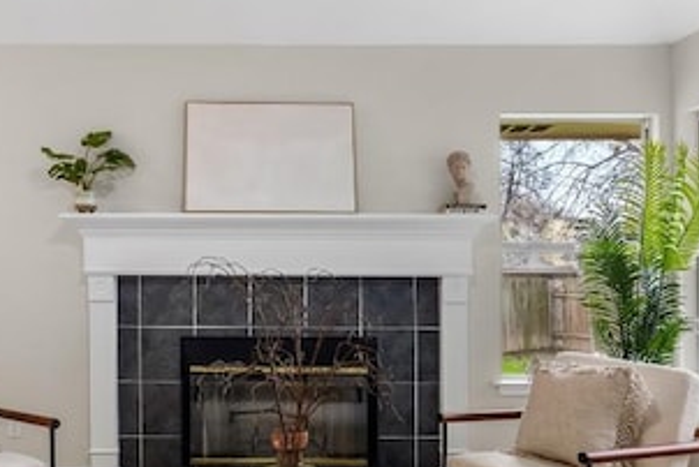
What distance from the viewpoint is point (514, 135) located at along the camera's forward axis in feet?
15.0

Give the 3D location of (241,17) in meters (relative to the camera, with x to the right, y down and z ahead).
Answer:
(-0.60, -1.17, 4.10)

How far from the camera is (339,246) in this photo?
4148mm

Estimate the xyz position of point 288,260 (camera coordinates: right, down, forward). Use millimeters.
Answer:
(-348, 151, 4098)

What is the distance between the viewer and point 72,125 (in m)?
4.07

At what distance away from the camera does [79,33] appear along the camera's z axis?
4036 mm

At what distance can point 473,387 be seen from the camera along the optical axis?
4350 millimetres

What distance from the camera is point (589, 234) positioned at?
437 centimetres

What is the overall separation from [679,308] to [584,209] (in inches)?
29.8

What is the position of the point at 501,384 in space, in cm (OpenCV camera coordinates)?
(85, 87, 438)

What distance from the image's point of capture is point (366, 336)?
418cm

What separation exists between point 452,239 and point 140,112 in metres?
1.88

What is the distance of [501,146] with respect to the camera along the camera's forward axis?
4.53 meters

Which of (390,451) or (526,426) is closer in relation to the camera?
(526,426)

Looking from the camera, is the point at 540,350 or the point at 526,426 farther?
the point at 540,350

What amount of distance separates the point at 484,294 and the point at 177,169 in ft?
6.22

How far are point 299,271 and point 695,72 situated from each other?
2.34 meters

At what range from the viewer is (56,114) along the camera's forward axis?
160 inches

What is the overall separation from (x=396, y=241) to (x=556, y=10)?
4.88 ft

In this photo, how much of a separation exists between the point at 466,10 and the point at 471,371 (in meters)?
1.98

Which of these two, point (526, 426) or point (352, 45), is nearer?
point (526, 426)
